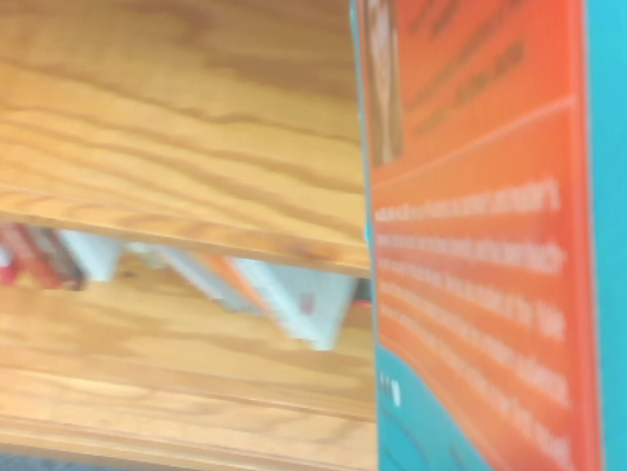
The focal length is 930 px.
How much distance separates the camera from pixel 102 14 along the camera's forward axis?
2.243 feet

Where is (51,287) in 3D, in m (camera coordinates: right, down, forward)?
(-0.266, 0.052, 0.933)

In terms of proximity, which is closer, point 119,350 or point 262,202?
point 262,202

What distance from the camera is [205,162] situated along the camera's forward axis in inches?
25.52

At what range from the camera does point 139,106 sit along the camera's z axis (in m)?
0.658

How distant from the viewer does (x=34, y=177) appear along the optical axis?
24.52 inches

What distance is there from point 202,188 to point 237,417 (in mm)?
355

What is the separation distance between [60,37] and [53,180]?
11.7 cm

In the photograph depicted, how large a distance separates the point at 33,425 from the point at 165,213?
1.250 ft

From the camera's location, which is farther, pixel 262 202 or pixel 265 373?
pixel 265 373

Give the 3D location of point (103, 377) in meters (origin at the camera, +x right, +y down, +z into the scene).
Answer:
(-0.207, 0.140, 0.910)

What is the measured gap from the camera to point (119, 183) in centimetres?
63.1

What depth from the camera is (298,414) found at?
936mm

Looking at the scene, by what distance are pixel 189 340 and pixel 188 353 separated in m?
0.013

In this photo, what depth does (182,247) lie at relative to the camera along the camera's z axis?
635 mm

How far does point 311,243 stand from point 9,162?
213 millimetres

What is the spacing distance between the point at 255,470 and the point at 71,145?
420mm

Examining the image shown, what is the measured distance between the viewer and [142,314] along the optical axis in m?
0.942

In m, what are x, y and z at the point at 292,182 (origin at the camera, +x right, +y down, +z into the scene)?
(-0.014, -0.037, 0.652)

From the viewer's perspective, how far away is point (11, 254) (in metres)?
0.870

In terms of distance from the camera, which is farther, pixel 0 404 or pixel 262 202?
pixel 0 404
